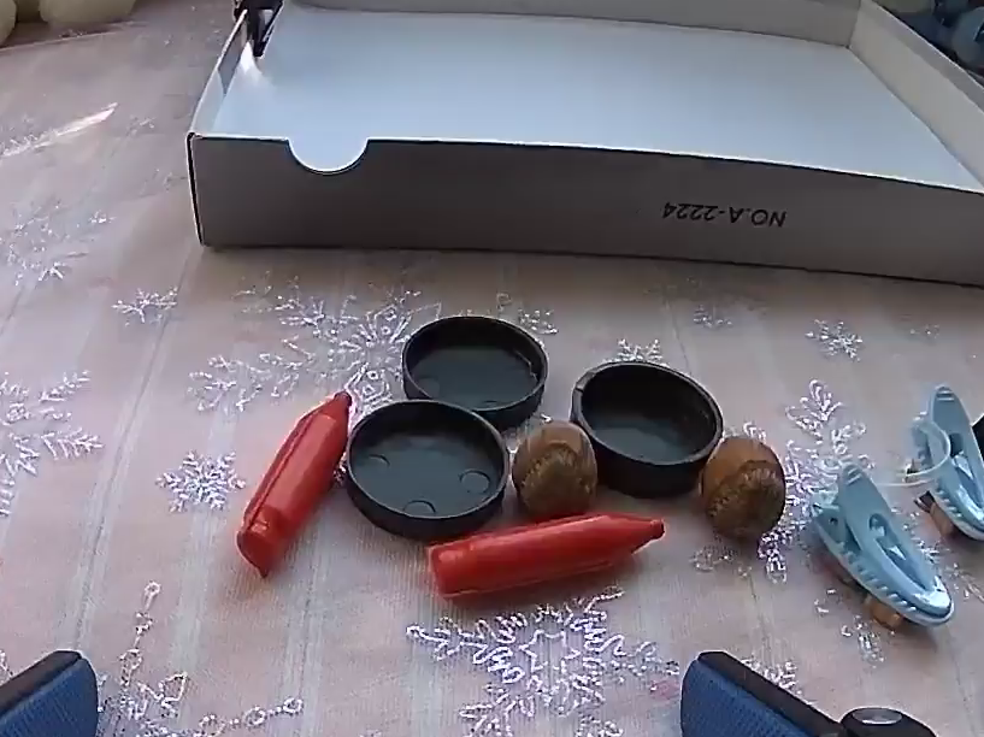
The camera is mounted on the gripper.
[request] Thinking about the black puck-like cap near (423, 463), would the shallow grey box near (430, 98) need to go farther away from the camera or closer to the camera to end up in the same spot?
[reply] Closer
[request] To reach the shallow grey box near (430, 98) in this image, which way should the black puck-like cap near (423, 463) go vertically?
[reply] Up
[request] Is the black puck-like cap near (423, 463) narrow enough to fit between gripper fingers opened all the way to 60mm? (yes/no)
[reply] Yes
